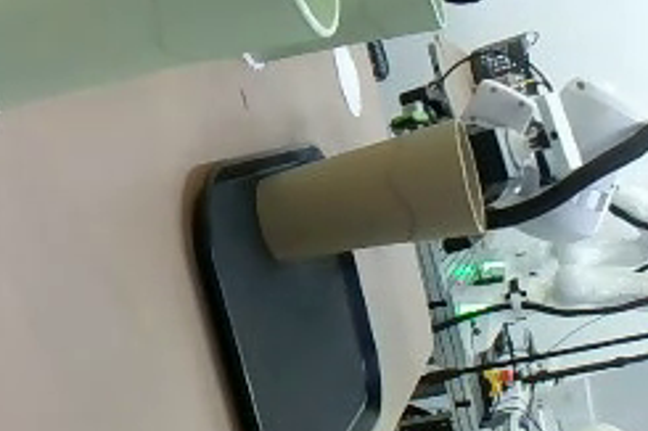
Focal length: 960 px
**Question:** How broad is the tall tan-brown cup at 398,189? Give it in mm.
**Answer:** about 69 mm

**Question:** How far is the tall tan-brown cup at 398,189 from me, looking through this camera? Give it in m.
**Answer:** about 0.647 m

